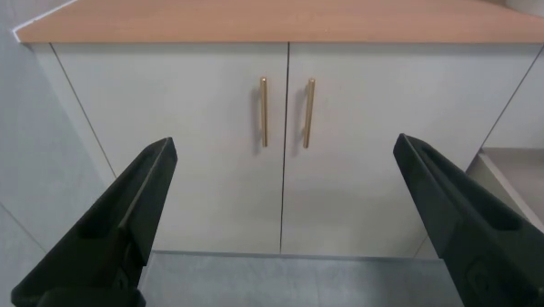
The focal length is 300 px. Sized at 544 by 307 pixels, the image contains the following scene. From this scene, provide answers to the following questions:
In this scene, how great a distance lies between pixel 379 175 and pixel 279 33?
393 mm

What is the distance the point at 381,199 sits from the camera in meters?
0.726

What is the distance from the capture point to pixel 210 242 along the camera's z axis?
2.856ft

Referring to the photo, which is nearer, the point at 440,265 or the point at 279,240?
the point at 279,240

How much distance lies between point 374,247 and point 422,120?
457mm

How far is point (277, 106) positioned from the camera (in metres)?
0.562

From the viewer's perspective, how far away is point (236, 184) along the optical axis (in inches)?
27.69

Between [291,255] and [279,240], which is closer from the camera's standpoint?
[279,240]

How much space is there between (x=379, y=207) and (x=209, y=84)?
51.6 cm

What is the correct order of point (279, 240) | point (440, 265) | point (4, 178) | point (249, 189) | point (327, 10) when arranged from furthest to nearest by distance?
point (440, 265), point (279, 240), point (249, 189), point (327, 10), point (4, 178)

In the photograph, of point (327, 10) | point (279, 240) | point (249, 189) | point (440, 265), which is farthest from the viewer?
point (440, 265)

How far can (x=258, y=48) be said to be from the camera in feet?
1.605

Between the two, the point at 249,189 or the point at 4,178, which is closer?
the point at 4,178

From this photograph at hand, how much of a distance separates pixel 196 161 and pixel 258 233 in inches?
12.10

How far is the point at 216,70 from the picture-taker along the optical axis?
515 millimetres

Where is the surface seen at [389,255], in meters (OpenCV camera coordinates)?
(0.364, 0.316, 0.899)

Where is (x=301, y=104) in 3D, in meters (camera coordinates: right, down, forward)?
(0.056, -0.092, 0.558)

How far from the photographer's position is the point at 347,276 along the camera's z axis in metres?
0.960

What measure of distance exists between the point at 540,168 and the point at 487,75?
1.063 feet

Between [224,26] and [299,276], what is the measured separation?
2.624 feet

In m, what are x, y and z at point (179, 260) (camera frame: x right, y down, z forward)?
(-0.322, 0.372, 0.999)

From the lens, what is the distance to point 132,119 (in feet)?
1.923

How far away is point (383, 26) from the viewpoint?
0.500 meters
